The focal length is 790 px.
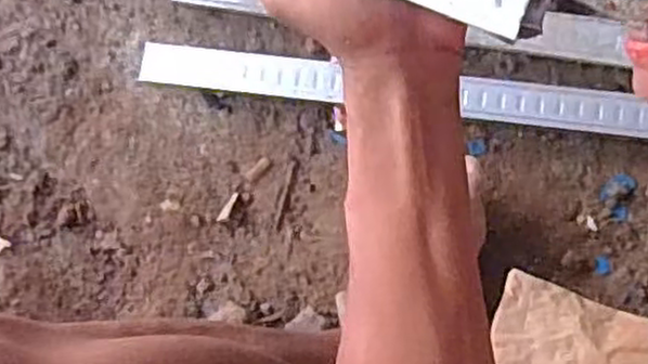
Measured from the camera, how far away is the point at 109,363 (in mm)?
330

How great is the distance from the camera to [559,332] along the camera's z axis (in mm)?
545

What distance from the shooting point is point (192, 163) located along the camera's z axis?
0.72 meters

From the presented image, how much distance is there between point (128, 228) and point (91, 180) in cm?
5.8

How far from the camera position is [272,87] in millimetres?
692

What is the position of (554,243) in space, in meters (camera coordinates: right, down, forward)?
(0.194, 0.052, 0.656)

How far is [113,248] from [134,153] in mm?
88

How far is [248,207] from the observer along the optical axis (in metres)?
0.71

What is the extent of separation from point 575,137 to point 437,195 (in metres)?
0.37

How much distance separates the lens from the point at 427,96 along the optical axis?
34.3 centimetres

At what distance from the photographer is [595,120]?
0.63m

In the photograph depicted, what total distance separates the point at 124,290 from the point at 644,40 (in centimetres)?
53.1

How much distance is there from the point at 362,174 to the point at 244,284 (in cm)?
36.8

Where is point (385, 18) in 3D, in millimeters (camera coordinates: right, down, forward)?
(26, -68, 334)

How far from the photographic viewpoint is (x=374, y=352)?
1.096 feet

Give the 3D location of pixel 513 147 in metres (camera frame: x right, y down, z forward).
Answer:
(0.164, -0.029, 0.678)

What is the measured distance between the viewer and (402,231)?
0.34 metres

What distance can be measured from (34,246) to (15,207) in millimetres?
39
